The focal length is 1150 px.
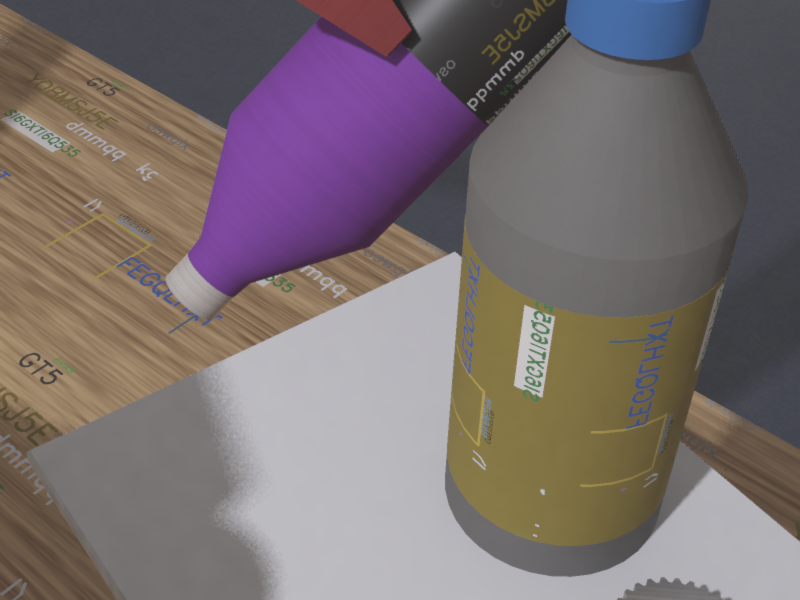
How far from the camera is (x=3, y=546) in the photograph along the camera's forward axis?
66.9cm

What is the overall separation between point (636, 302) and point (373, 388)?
14.3 centimetres

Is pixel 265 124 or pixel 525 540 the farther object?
pixel 265 124

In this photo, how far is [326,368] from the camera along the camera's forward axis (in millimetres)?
394

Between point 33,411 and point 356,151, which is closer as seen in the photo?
point 356,151

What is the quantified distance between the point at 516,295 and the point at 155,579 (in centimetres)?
14.0

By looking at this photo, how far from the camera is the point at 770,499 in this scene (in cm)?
70.9

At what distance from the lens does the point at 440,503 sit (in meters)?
0.353

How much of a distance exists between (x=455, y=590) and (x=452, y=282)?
13.4 cm

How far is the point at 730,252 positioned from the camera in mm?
273

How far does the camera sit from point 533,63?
0.495 metres

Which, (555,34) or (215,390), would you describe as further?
(555,34)

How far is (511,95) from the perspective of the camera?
1.658ft

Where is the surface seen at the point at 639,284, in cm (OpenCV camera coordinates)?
(5.4, -0.3, 25.9)

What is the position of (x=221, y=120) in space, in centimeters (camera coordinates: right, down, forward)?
(-34.9, -35.1, 225.5)

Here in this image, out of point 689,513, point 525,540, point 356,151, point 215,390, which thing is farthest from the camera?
point 356,151

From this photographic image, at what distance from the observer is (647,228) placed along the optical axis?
253mm

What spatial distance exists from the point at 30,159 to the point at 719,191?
2.612ft

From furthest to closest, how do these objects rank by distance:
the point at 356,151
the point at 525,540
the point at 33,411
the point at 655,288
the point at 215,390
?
the point at 33,411, the point at 356,151, the point at 215,390, the point at 525,540, the point at 655,288

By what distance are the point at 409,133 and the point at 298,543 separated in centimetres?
20.8

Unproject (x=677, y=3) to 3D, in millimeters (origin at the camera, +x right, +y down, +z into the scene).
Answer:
(56, -60, 233)

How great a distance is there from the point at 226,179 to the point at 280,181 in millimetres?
34

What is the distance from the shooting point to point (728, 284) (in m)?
1.927
